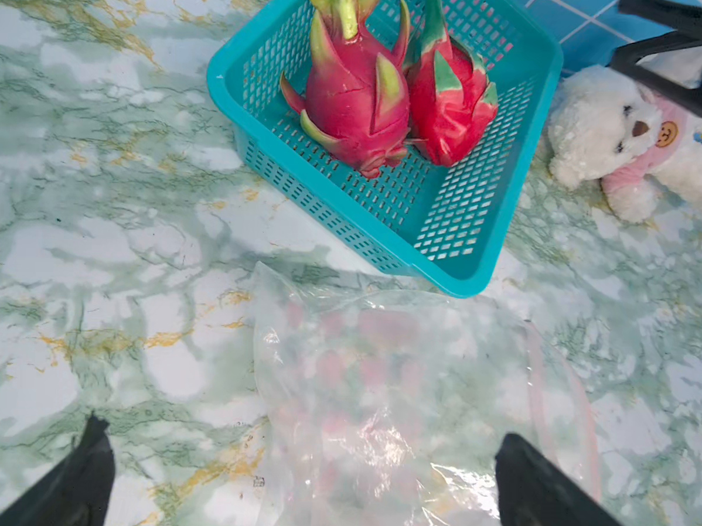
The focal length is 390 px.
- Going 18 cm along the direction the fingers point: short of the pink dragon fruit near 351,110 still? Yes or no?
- Yes
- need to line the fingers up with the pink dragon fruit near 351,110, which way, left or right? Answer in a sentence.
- Horizontally, the pink dragon fruit near 351,110 is offset from the gripper to the right.
